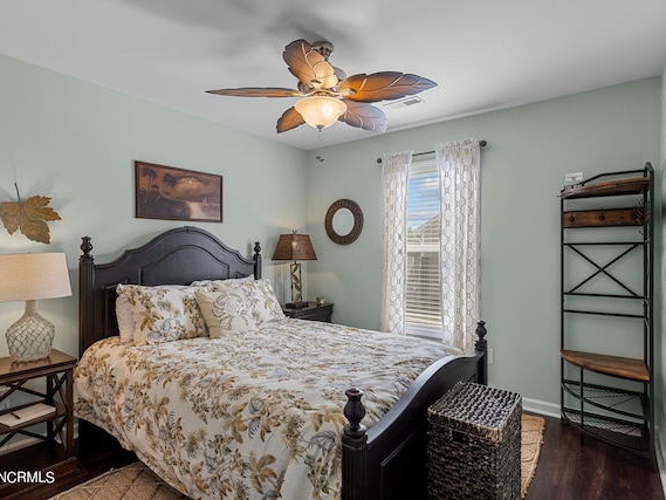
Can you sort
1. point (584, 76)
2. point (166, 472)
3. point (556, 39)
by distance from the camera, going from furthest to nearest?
point (584, 76) → point (556, 39) → point (166, 472)

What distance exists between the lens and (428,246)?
13.4 ft

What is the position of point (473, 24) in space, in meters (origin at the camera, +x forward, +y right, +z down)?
(2.27, 0.80, -1.29)

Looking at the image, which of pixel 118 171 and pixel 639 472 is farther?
pixel 118 171

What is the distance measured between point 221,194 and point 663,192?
358cm

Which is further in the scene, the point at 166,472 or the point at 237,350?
the point at 237,350

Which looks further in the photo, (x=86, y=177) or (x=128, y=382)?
(x=86, y=177)

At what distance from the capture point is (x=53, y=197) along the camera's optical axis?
2771 millimetres

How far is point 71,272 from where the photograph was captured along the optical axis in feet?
9.39

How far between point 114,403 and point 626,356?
11.9 feet

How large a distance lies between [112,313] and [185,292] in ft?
1.79

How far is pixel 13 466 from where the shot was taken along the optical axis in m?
2.40

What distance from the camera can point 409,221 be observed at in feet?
13.7

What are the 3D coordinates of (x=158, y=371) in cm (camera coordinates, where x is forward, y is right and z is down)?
(222, -99, 69)

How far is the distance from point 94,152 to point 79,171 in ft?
0.64

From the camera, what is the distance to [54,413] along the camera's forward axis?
2399 millimetres

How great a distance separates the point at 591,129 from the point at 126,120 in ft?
12.3

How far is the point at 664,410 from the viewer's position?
2606mm

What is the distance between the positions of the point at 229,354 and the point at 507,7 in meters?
2.52

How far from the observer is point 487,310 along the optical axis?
3652mm

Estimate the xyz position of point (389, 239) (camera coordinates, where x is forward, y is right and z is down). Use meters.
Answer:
(4.19, 0.59, -0.11)

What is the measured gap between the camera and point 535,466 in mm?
2556

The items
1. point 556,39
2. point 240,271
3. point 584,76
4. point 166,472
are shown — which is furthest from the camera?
point 240,271
